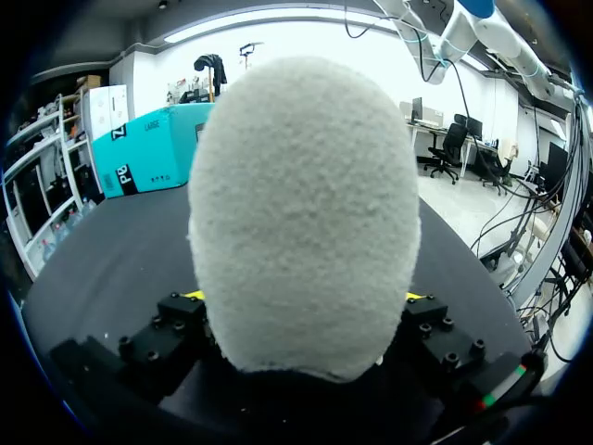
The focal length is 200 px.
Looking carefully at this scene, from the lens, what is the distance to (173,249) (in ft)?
0.556

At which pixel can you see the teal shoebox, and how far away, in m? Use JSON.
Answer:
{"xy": [152, 148], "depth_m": 0.270}

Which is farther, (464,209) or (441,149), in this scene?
(441,149)

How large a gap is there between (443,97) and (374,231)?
172.66 inches

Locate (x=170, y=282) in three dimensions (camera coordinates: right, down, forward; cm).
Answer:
(-11.2, 5.5, 13.3)

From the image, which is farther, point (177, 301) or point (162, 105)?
point (162, 105)

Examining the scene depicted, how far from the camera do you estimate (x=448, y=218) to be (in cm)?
156.9

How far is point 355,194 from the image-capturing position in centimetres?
4.1

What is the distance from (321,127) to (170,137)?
34.9 cm

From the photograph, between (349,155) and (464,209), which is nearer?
(349,155)

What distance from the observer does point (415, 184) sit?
4.5cm

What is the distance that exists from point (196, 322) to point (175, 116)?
0.357 metres

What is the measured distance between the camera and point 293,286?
0.043m

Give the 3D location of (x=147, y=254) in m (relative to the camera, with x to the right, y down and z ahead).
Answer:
(-0.166, 0.040, 0.161)

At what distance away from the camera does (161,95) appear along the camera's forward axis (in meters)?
2.364

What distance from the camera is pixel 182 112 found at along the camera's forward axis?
28.3cm

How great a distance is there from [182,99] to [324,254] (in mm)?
3301

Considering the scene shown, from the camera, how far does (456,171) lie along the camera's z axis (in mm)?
2667
